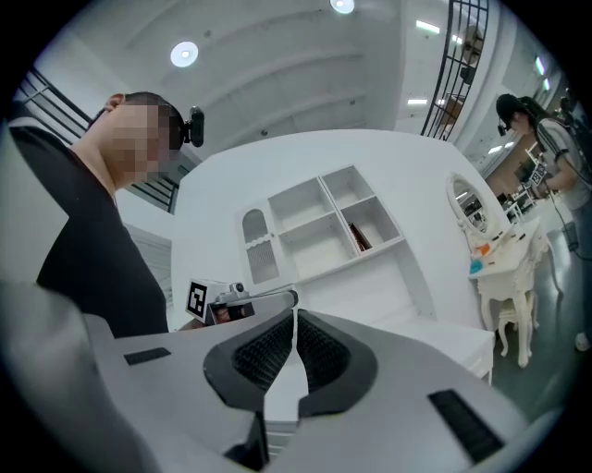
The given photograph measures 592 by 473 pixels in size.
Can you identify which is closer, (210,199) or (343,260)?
(343,260)

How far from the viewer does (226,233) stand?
1335 millimetres

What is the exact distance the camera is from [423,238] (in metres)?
0.849

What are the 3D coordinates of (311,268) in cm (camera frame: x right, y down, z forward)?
(11.8, 21.1, 101.6)

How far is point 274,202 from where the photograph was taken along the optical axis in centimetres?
105.8

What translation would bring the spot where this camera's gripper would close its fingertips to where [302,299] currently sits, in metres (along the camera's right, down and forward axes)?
(0.048, 0.312, 0.704)

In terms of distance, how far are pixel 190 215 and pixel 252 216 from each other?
1.311 metres

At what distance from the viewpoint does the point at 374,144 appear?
48.83 inches

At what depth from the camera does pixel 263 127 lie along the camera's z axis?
3431mm

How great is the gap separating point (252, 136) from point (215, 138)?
109.8 centimetres

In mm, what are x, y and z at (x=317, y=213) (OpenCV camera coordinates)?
(184, -213, 1125)

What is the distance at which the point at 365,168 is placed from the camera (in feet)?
3.819

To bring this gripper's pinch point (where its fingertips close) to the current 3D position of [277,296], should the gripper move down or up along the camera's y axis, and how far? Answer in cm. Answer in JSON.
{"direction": "down", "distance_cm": 2.6}

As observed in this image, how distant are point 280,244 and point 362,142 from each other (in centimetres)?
145.9

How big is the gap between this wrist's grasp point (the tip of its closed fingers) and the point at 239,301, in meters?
0.123

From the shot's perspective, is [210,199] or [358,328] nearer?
[358,328]

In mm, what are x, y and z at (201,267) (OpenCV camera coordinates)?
(-993, 292, 1303)

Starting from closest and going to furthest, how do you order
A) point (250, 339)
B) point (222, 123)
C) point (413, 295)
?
point (250, 339) → point (413, 295) → point (222, 123)

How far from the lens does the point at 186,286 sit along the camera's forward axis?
4.254ft

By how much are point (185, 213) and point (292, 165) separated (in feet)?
5.392

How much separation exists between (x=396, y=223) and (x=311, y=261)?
0.628m

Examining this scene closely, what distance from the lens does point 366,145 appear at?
125.8cm

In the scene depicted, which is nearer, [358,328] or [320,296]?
[358,328]

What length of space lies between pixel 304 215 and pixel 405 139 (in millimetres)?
1541

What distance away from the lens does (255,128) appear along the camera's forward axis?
3.412 meters

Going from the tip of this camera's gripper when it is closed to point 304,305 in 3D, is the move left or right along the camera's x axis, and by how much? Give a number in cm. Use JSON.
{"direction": "right", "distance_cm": 6.7}

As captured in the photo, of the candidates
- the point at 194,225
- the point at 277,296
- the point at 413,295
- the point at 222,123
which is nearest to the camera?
the point at 277,296
